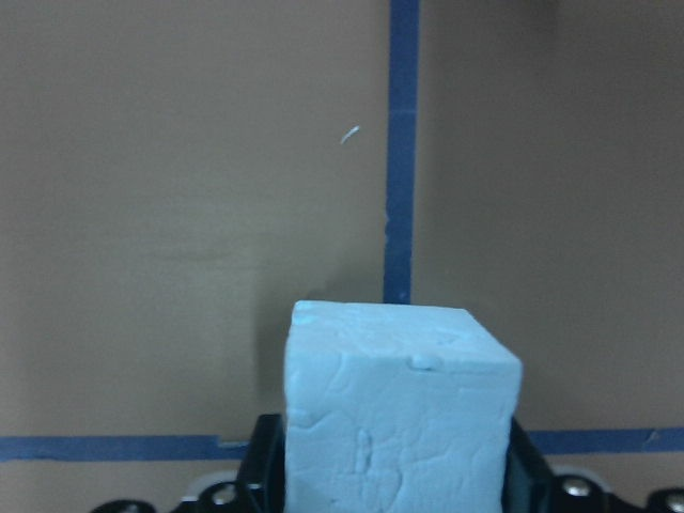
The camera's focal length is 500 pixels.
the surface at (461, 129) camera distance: 0.168 m.
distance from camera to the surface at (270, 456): 0.123 m.
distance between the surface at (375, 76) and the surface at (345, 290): 0.073 m.
